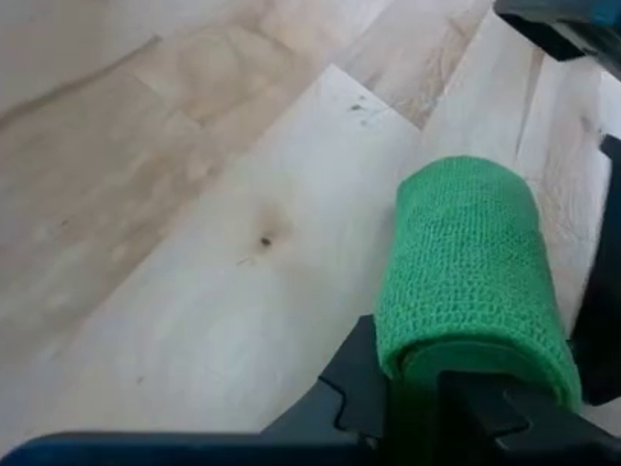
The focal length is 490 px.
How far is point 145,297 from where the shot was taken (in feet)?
0.36

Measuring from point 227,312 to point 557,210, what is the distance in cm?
14.3

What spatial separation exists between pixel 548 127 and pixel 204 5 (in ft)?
0.51

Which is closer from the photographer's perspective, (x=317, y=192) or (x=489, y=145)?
(x=317, y=192)

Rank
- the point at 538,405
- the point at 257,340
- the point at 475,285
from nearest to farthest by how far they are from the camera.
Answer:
the point at 538,405 < the point at 475,285 < the point at 257,340

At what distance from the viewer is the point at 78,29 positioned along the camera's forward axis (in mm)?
140

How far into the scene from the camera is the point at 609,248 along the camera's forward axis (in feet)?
0.47

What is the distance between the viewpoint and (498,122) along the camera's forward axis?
0.20 metres

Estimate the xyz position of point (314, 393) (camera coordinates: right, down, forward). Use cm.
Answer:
(0.1, 2.3, 6.9)

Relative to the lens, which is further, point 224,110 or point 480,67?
point 480,67

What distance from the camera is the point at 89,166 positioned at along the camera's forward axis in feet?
0.40

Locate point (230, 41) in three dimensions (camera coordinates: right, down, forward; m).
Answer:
(-0.025, -0.061, 0.163)

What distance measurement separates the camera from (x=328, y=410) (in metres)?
0.06

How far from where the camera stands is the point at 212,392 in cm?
10.5

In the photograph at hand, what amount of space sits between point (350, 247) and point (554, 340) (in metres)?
0.07

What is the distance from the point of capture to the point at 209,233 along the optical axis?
0.12 metres

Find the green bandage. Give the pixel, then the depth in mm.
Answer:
[471,271], 86 mm

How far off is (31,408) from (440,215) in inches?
3.45
